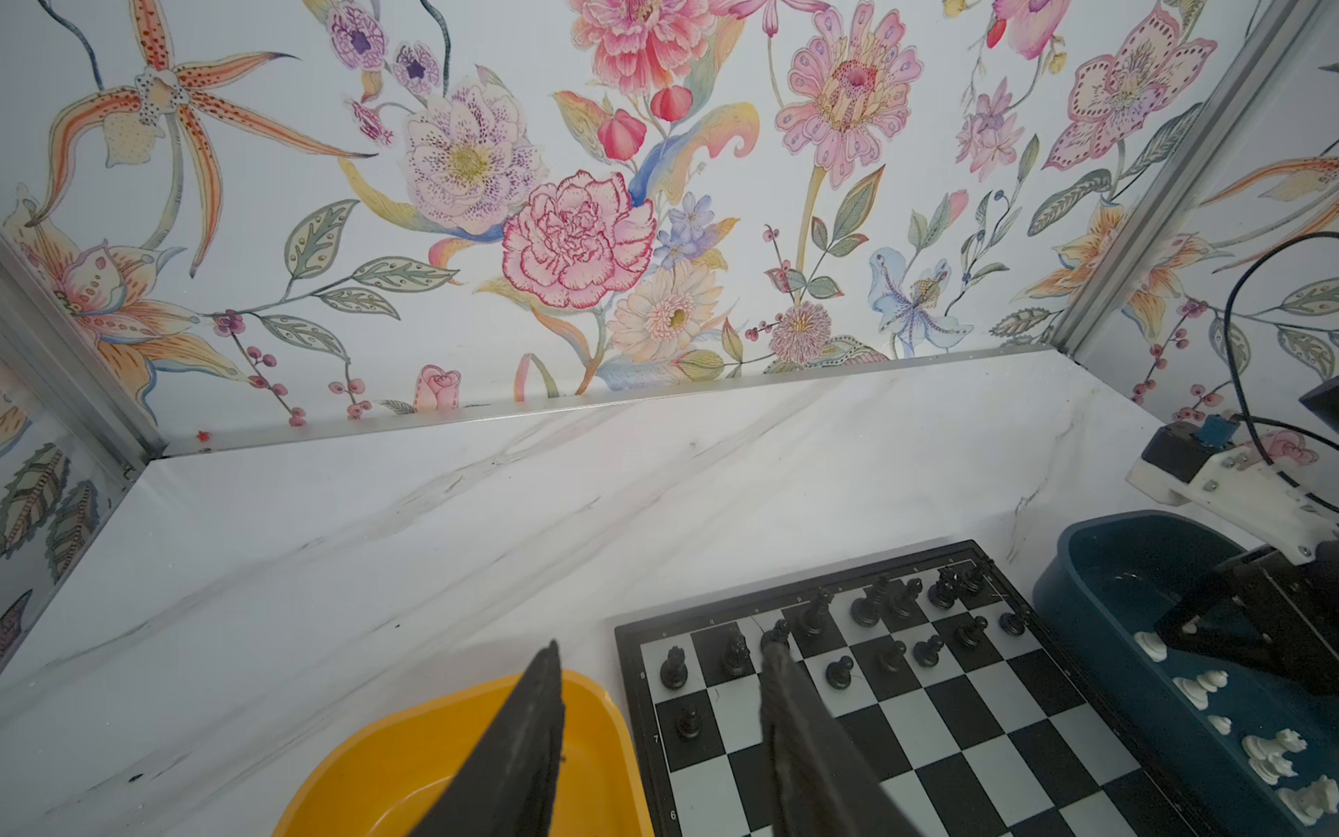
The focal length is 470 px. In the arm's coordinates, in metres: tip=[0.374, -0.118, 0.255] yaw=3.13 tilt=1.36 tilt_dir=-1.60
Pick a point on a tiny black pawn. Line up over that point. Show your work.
Tiny black pawn: pixel (671, 669)
Where the gripper would land: below the picture
Error right in the picture ≈ 0.024 m
Error up in the picture ≈ 0.095 m
Picture right, in the arm's axes = (cos(yaw), sin(yaw)) = (cos(3.13), sin(3.13)) = (-1.000, 0.012)
Picture up, in the arm's axes = (-sin(yaw), cos(yaw)) = (-0.012, -1.000)
Move = error right · picture right + error up · picture up = 0.024 · (-1.000, 0.012) + 0.095 · (-0.012, -1.000) = (-0.025, -0.095) m
Target = tip + move = (0.374, -0.118) + (-0.025, -0.095) = (0.349, -0.213) m
Length of the move = √((-0.025)² + (-0.095)²) = 0.098 m
Already lined up (within 0.02 m)? 0.098 ≥ 0.02, so no
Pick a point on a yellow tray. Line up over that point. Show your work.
Yellow tray: pixel (369, 792)
Where the gripper would land: below the picture
Error right in the picture ≈ -0.135 m
Error up in the picture ≈ 0.034 m
Picture right, in the arm's axes = (cos(yaw), sin(yaw)) = (cos(3.13), sin(3.13)) = (-1.000, 0.012)
Picture up, in the arm's axes = (-sin(yaw), cos(yaw)) = (-0.012, -1.000)
Move = error right · picture right + error up · picture up = -0.135 · (-1.000, 0.012) + 0.034 · (-0.012, -1.000) = (0.135, -0.036) m
Target = tip + move = (0.374, -0.118) + (0.135, -0.036) = (0.509, -0.154) m
Length of the move = √(0.135² + (-0.036)²) = 0.140 m
Already lined up (within 0.02 m)? 0.140 ≥ 0.02, so no
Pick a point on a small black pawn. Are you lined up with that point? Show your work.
Small black pawn: pixel (839, 669)
Where the gripper would land: below the picture
Error right in the picture ≈ 0.134 m
Error up in the picture ≈ 0.097 m
Picture right, in the arm's axes = (cos(yaw), sin(yaw)) = (cos(3.13), sin(3.13)) = (-1.000, 0.012)
Picture up, in the arm's axes = (-sin(yaw), cos(yaw)) = (-0.012, -1.000)
Move = error right · picture right + error up · picture up = 0.134 · (-1.000, 0.012) + 0.097 · (-0.012, -1.000) = (-0.135, -0.095) m
Target = tip + move = (0.374, -0.118) + (-0.135, -0.095) = (0.239, -0.213) m
Length of the move = √((-0.135)² + (-0.095)²) = 0.165 m
Lined up (within 0.02 m)? 0.165 ≥ 0.02, so no
